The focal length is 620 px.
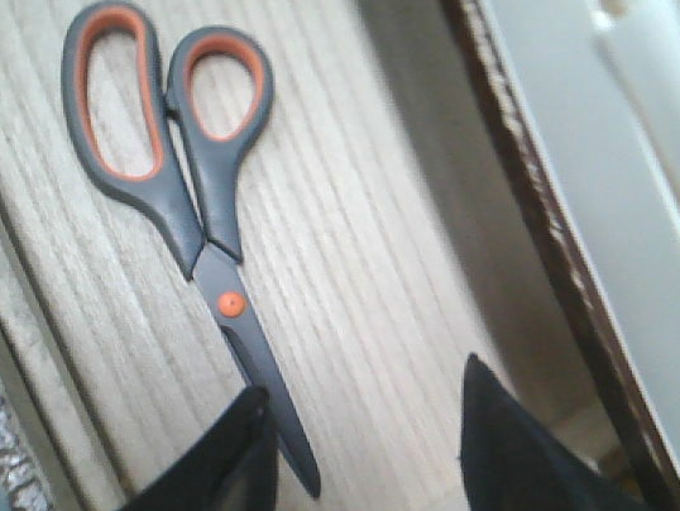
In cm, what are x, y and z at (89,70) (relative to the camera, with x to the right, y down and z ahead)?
(-9.1, -6.7, 23.2)

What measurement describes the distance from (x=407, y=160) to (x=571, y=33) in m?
0.11

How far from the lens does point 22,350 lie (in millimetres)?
170

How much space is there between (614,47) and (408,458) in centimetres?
16.7

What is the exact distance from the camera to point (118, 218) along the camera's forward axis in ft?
0.74

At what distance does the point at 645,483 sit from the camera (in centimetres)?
19.4

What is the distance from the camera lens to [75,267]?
217 millimetres

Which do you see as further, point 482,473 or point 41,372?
point 41,372

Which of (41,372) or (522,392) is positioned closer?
(41,372)

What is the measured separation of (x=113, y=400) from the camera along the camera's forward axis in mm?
213

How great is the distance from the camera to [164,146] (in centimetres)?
23.0

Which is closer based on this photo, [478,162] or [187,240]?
[187,240]

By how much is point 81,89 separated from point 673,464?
0.23 meters

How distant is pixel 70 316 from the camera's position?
213mm

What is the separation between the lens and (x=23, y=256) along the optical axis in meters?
0.21

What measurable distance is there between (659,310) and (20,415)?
17.0 cm

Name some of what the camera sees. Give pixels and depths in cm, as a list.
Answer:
- small scissors [195, 210]: 23.4 cm

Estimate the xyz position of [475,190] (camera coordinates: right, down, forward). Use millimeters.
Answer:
(62, -30, 284)
